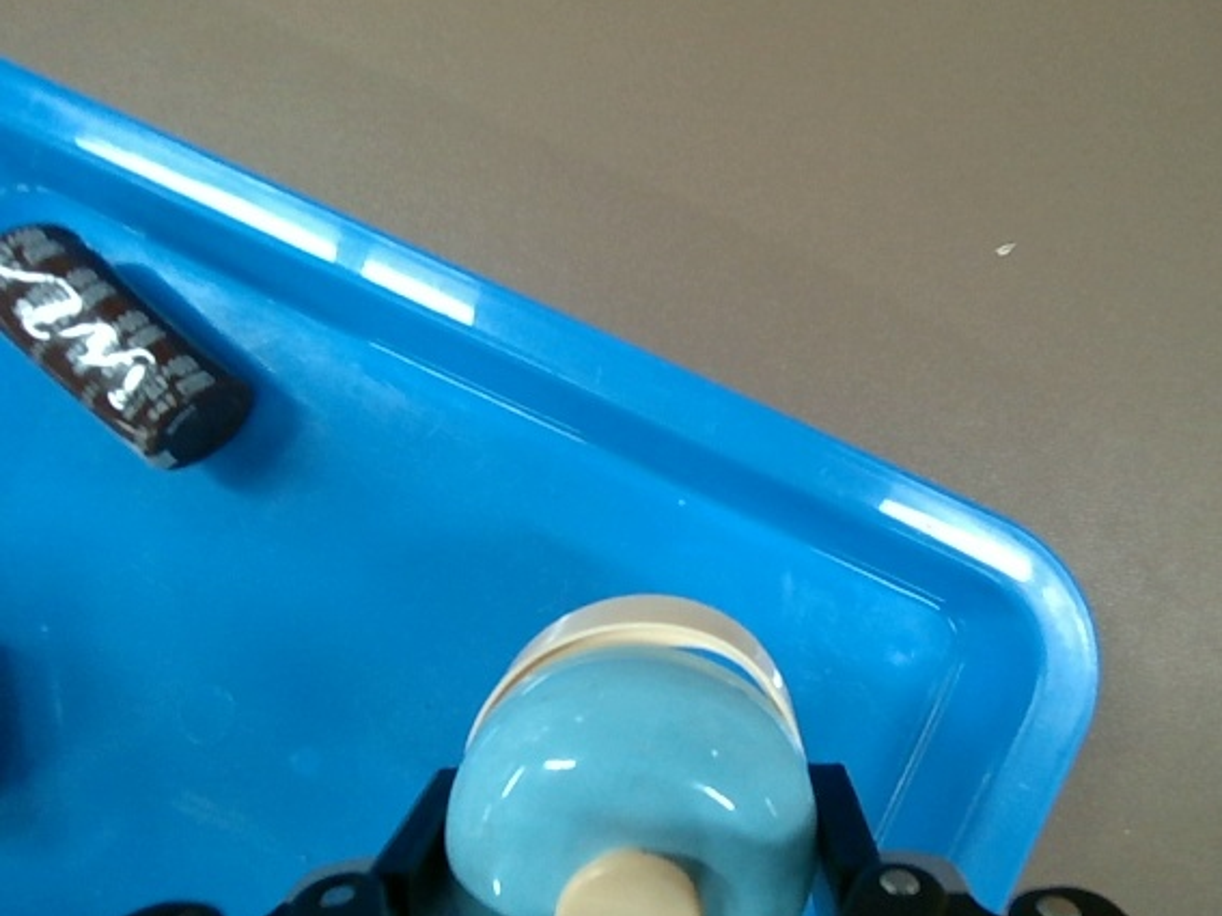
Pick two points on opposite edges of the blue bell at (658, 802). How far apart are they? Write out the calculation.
Actual size ≈ 5.4 cm
Opposite edges: (449, 802), (815, 802)
Size in the image = 815 − 449 = 366 px
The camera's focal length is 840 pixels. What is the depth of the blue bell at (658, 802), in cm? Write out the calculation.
Distance = focal length × actual size ÷ size in the image = 840 × 5.4 ÷ 366 = 12.4 cm
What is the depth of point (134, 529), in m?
0.22
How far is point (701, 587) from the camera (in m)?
0.21
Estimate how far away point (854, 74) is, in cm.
21.8
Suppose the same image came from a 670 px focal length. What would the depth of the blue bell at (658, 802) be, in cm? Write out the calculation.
Distance = focal length × actual size ÷ size in the image = 670 × 5.4 ÷ 366 = 9.9 cm
